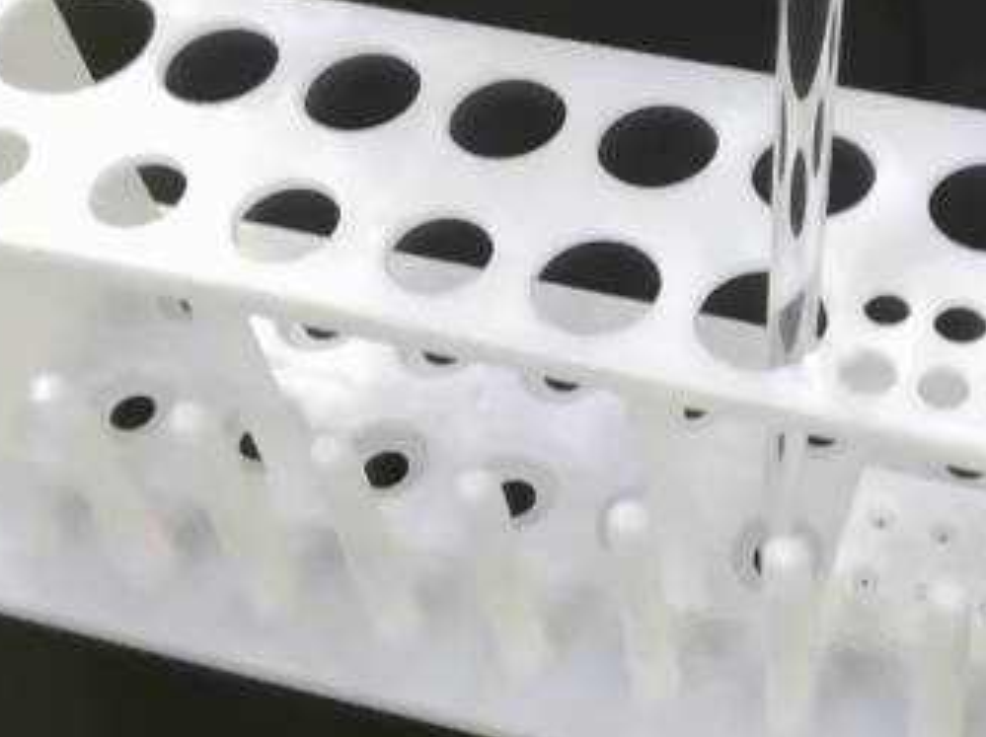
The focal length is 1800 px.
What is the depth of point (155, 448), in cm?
38.4
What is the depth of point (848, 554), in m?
0.349
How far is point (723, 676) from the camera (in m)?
0.344
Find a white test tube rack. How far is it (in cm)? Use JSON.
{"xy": [510, 365], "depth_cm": 29.7}
